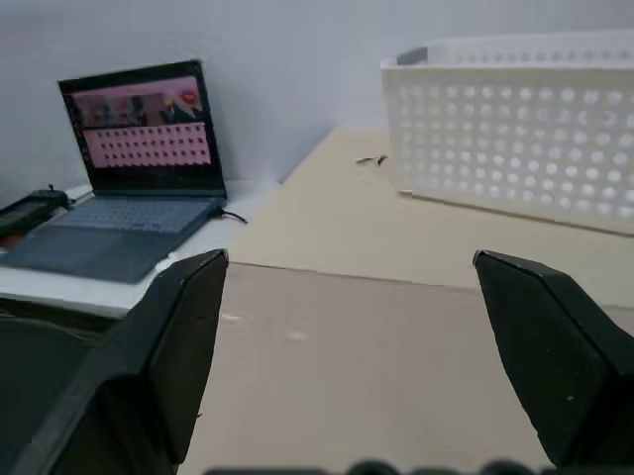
From this vantage point, how far off is the spot at (171,147) in centimetres? No need to be exact.
=> 72 cm
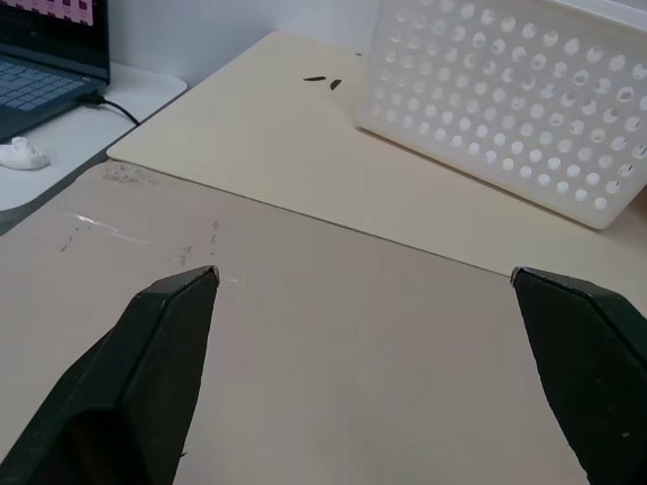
From this vantage point, how far off is the spot at (61,351) in centimetres? No need to be exact.
=> 18 cm
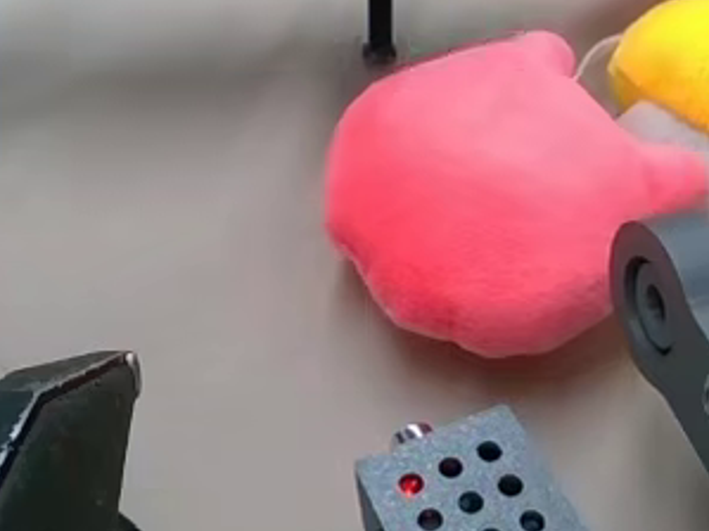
From this vantage point, how far off is the spot at (577,160) in centimetres? No need to be exact.
=> 24 cm
